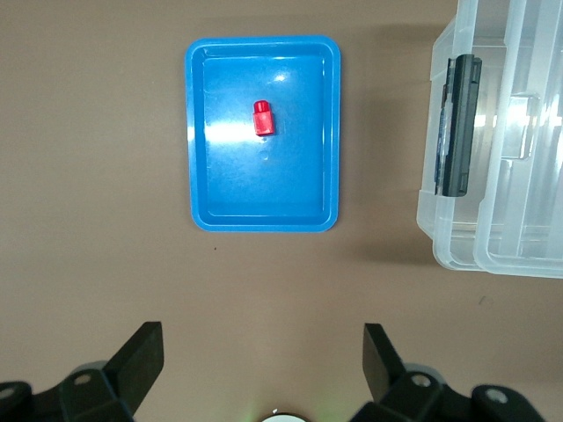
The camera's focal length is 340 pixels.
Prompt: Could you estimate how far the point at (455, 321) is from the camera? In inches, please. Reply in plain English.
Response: 25.9 in.

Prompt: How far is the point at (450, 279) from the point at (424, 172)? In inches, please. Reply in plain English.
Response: I'd say 8.3 in.

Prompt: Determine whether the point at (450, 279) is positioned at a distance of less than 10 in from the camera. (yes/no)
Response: no

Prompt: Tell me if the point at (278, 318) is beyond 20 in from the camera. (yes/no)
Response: yes

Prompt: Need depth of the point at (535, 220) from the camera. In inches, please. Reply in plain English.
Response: Maybe 24.3 in.

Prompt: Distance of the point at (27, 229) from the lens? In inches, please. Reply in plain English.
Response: 26.3 in, roughly.

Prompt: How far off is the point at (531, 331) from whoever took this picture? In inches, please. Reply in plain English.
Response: It's 25.8 in away.

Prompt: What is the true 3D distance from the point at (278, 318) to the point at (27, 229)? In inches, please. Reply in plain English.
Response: 20.7 in

